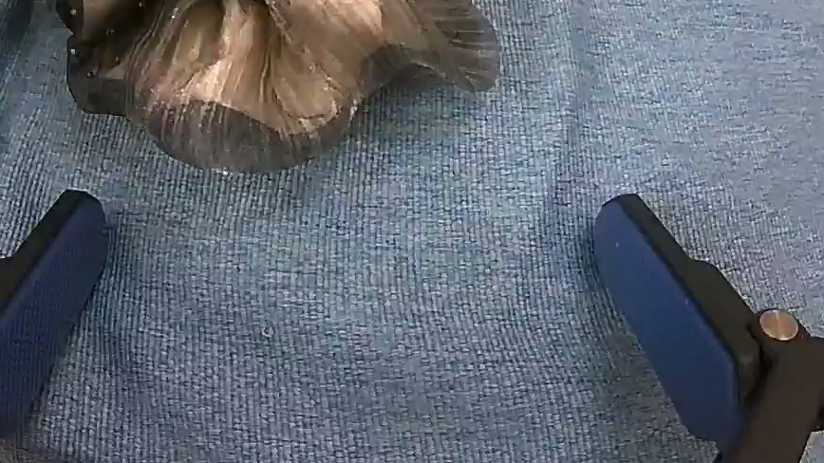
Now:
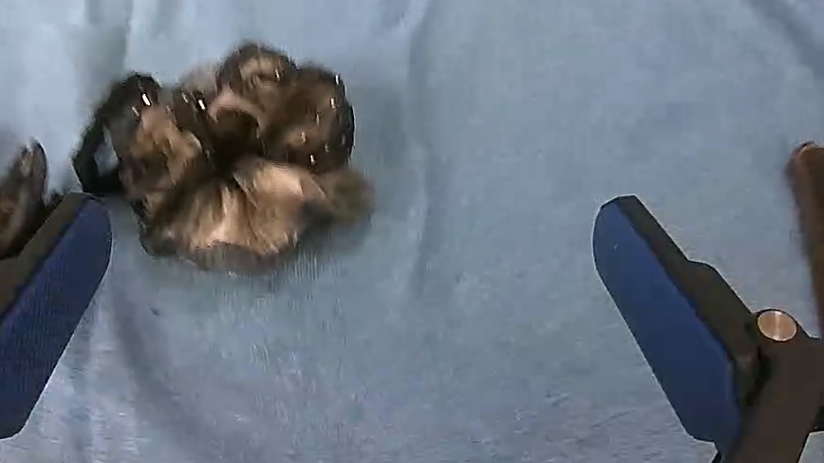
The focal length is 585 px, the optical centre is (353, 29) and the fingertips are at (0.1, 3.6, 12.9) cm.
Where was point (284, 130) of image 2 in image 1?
out of view
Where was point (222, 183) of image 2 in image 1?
out of view
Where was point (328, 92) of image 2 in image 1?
out of view
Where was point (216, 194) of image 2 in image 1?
[214, 6]
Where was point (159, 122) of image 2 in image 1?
out of view
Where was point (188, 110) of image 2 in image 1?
out of view
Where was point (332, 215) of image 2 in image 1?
[423, 76]
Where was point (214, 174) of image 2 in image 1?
out of view
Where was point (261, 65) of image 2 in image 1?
out of view
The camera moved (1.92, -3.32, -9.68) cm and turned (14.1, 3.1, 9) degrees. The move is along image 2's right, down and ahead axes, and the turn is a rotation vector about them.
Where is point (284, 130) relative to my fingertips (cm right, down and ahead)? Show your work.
Match in image 1: out of view, so can't triangulate
Estimated depth ≈ 21.0 cm
Right of the camera = (x - centre x) · depth / focal length = (284 - 353) · 21.0 / 585 = -2.5 cm
Down from the camera = (y - centre y) · depth / focal length = (130 - 29) · 21.0 / 585 = 3.6 cm
Offset = (right, down, depth) - fingertips = (-2.5, 3.6, 21.0) - (0.1, 3.6, 12.9) = (-2.6, 0.0, 8.1) cm
Between the fingers? no
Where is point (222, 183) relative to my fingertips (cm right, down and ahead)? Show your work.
Match in image 1: out of view, so can't triangulate
Estimated depth ≈ 19.9 cm
Right of the camera ≈ -4.6 cm
Down from the camera ≈ 5.5 cm
Offset = (right, down, depth) - fingertips = (-4.6, 5.5, 19.9) - (0.1, 3.6, 12.9) = (-4.7, 1.9, 7.0) cm
Between the fingers? no
